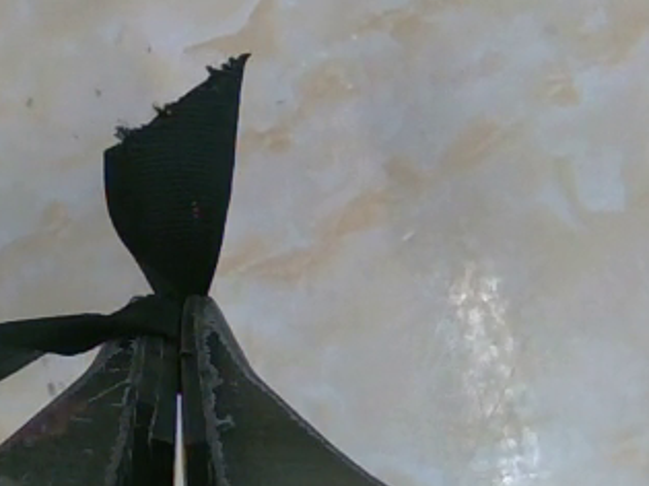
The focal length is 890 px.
Question: What depth does the camera see point (235, 221) at?
Answer: 9.3 in

Question: So which is further, point (75, 406) or point (466, 369)?
Answer: point (466, 369)

Question: In this picture, how far from the camera is point (340, 7)?
Answer: 9.5 in

Question: Give the depth of point (621, 297) relative to the camera.
Answer: 9.4 in

Question: What is the depth value of point (48, 46)?
Answer: 9.3 in

Question: Calculate the distance from point (48, 46) to point (621, 297).
Answer: 6.5 in

Question: Compute the depth of point (27, 237) in camera coordinates.
Answer: 9.1 in

